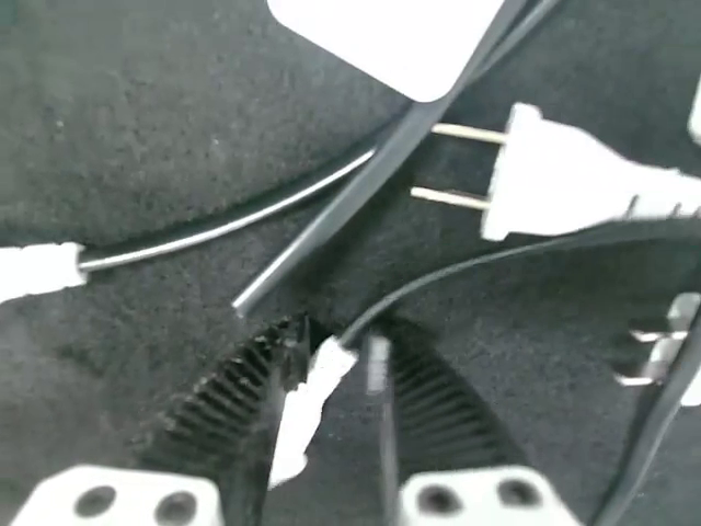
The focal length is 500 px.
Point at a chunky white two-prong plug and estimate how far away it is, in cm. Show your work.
Position in the image: (560, 175)
Endpoints: (540, 234), (586, 131)
Size in pixels = sqrt((586 - 540)^2 + (234 - 131)^2) = 113 px
Real size ≈ 2.1 cm
Depth = focal length * real size / size in pixels = 500 * 2.1 / 113 = 9.3 cm
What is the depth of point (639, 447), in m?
0.131
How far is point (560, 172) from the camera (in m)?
0.093
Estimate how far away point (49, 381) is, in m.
0.121
